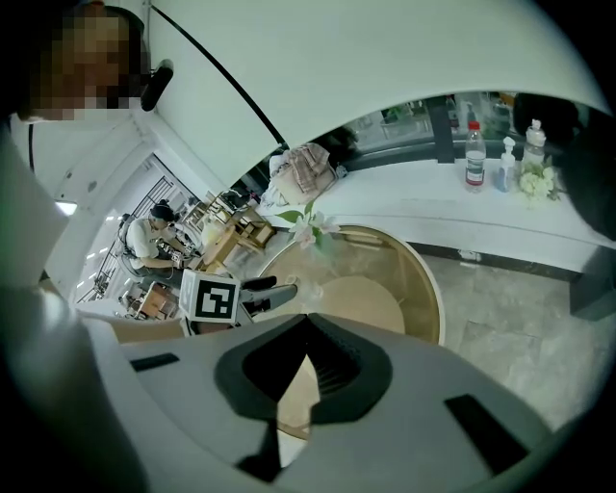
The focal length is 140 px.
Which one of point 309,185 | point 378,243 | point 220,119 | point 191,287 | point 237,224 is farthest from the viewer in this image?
point 237,224

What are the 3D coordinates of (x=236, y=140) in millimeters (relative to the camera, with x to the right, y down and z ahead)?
(-617, -900, 1027)

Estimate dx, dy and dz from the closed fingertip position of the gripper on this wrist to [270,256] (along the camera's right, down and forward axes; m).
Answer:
(-0.400, 0.086, 1.472)

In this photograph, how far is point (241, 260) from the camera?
195.6 centimetres

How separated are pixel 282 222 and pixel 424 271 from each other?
4.549 ft

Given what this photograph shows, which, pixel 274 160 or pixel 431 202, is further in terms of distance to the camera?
pixel 274 160

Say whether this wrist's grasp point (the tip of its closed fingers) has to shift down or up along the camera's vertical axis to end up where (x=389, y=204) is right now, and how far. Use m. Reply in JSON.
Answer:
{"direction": "up", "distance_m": 0.219}

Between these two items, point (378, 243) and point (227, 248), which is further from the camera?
point (227, 248)

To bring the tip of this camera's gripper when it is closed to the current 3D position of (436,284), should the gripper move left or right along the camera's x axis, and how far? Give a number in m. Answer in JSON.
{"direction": "right", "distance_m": 0.256}

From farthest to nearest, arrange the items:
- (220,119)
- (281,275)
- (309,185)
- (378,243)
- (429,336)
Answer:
(220,119)
(309,185)
(281,275)
(378,243)
(429,336)

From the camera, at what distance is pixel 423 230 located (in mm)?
556

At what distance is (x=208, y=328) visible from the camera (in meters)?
0.182

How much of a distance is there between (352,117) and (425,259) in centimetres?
78.6

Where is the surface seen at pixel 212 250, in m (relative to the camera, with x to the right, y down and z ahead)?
(-1.043, 0.074, 1.425)

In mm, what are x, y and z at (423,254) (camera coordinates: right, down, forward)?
(631, 58, 673)

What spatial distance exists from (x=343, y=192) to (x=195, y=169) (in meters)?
2.395

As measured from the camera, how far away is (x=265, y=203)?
135.5cm

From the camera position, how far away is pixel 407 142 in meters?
0.605

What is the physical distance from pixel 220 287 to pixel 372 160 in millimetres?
902

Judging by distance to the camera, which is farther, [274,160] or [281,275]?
[274,160]

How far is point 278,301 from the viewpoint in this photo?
255 mm

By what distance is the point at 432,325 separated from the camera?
0.681 ft

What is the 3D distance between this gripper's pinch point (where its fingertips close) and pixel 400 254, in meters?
0.332

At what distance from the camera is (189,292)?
0.536 feet

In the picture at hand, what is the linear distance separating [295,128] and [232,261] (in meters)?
2.020

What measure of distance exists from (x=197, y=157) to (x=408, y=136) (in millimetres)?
2692

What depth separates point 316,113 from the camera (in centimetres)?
56.8
